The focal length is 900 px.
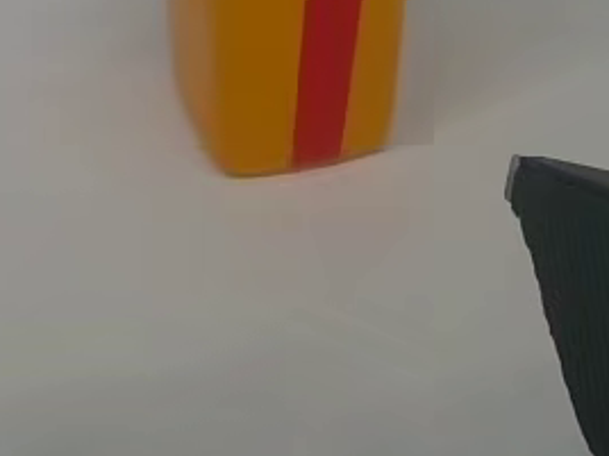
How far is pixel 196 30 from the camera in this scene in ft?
0.625

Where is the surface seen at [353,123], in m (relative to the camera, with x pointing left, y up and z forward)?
(-0.010, 0.023, 0.200)

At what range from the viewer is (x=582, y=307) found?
96mm

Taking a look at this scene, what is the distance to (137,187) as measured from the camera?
201 millimetres

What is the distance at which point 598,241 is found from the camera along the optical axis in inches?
3.66

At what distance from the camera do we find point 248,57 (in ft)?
0.598

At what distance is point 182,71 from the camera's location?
21.2 centimetres

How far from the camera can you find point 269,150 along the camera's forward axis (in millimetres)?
199

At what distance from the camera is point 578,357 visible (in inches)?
3.85

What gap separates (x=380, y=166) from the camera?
0.209 meters
